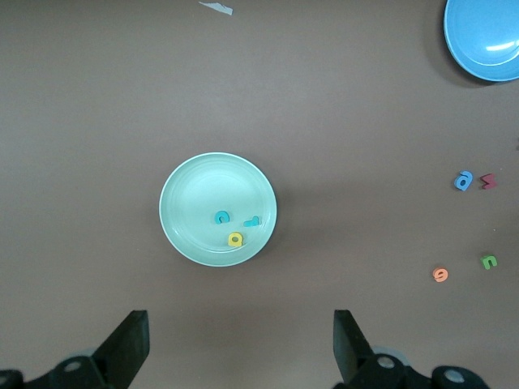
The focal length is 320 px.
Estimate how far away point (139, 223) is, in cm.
55.7
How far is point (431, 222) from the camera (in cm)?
57.1
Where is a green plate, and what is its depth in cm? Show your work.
Location: (213, 182)
Endpoints: (159, 209), (276, 209)
Span in the image = 276 - 159 = 117 px
Actual span ≈ 19.7 cm
Depth = focal length × actual span / span in the image = 320 × 19.7 / 117 = 53.9 cm
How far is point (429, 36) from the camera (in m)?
0.513
